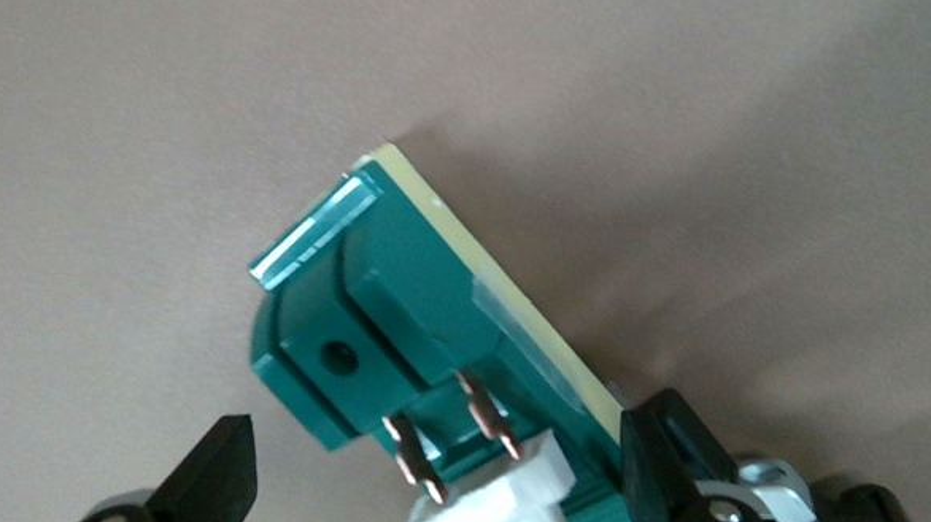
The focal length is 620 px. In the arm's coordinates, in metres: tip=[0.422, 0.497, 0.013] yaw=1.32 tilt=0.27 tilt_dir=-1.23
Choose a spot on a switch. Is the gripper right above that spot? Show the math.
Switch: at (380, 324)
Spot straight below the gripper: (436, 422)
Error right in the picture ~ -0.003 m
Error up in the picture ~ 0.041 m
Picture right, in the arm's axes = (cos(yaw), sin(yaw)) = (cos(1.32), sin(1.32)) = (0.248, 0.969)
Picture up, in the arm's axes = (-sin(yaw), cos(yaw)) = (-0.969, 0.248)
Move = error right * picture right + error up * picture up = -0.003 * (0.248, 0.969) + 0.041 * (-0.969, 0.248) = (-0.040, 0.007) m
New position = tip + move = (0.422, 0.497) + (-0.040, 0.007) = (0.382, 0.504) m
Length of the move = sqrt((-0.040)**2 + 0.007**2) = 0.041 m
Lined up (within 0.02 m)? 0.041 >= 0.02, so no
